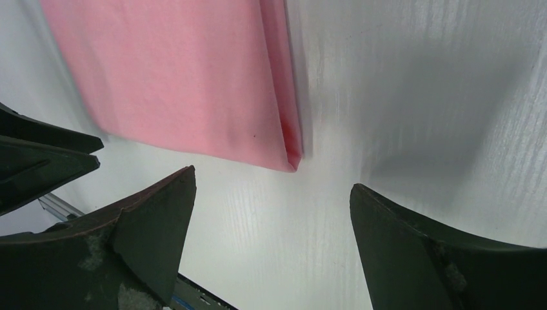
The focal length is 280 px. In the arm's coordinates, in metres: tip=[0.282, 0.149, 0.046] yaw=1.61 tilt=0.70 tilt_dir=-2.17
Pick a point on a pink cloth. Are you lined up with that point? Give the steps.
Pink cloth: at (179, 64)
Spot straight below the gripper: (300, 162)
Gap right in the picture ≈ -0.087 m
Gap up in the picture ≈ 0.051 m
Picture right, in the arm's axes = (cos(yaw), sin(yaw)) = (cos(1.61), sin(1.61)) = (-0.039, 0.999)
Picture up, in the arm's axes = (-sin(yaw), cos(yaw)) = (-0.999, -0.039)
Move = gap right × picture right + gap up × picture up = -0.087 × (-0.039, 0.999) + 0.051 × (-0.999, -0.039) = (-0.048, -0.089) m
New position = tip + move = (0.282, 0.149) + (-0.048, -0.089) = (0.234, 0.060) m
Length of the move = √((-0.048)² + (-0.089)²) = 0.101 m
Lined up (within 0.02 m)? 0.101 ≥ 0.02, so no
